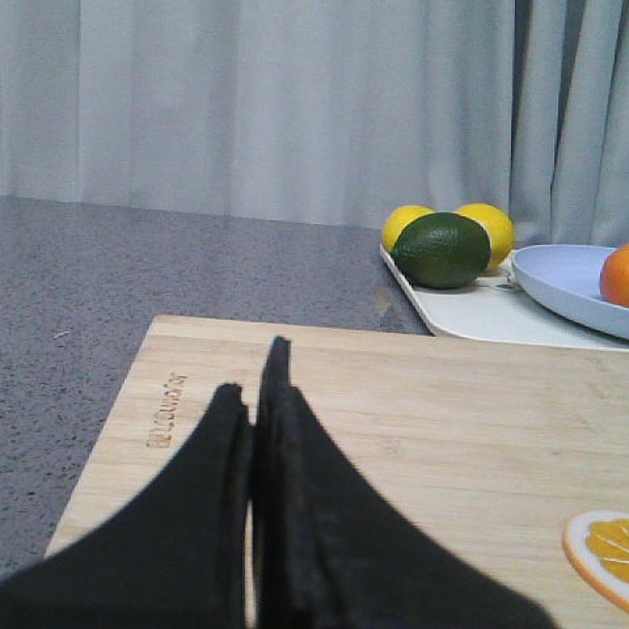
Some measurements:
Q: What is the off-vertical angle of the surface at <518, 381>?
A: roughly 90°
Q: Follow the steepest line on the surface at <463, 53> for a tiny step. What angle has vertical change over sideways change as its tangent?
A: roughly 86°
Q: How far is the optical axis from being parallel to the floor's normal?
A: roughly 70°
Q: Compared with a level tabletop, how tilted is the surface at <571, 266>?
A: roughly 46°
